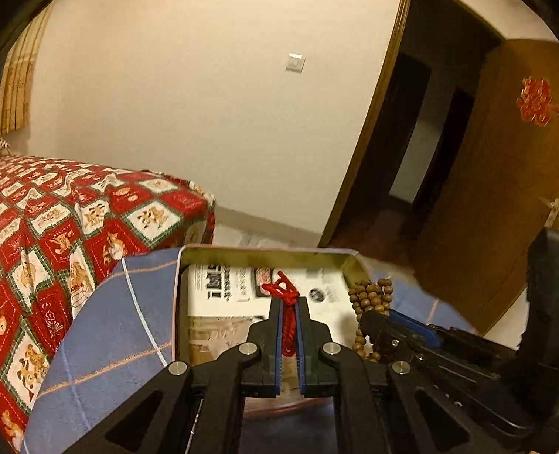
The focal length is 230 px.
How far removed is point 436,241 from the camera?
1.330 metres

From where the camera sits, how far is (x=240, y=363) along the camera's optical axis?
0.067 metres

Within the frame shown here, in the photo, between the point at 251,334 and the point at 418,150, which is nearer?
the point at 251,334

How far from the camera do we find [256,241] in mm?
1398

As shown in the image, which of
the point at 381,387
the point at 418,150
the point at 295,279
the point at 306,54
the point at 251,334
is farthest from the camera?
the point at 418,150

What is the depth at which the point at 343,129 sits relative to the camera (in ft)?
3.636

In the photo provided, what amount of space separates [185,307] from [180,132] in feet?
4.226

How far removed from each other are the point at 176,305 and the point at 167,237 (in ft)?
0.585

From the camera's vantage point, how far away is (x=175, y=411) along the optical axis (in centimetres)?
4.4

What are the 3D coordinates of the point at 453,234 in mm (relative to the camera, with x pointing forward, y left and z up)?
(1152, -1115, -23)

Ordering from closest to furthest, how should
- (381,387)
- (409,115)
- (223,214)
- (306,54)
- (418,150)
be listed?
(381,387) → (306,54) → (223,214) → (409,115) → (418,150)

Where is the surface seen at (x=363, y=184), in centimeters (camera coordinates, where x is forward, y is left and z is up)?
(280.2, -109.4, 56.6)

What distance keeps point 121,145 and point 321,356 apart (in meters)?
1.727

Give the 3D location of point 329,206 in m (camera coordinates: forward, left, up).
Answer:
(1.345, -0.301, 0.128)

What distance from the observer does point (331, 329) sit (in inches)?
8.44

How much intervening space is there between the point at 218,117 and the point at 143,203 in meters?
0.983

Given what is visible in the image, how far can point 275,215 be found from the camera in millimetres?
1411

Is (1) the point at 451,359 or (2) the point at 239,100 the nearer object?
(1) the point at 451,359

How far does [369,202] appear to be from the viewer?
2.605 meters

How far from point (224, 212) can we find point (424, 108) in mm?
2747

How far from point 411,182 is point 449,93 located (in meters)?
1.464

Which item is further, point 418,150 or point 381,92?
point 418,150

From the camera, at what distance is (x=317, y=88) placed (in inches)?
39.96
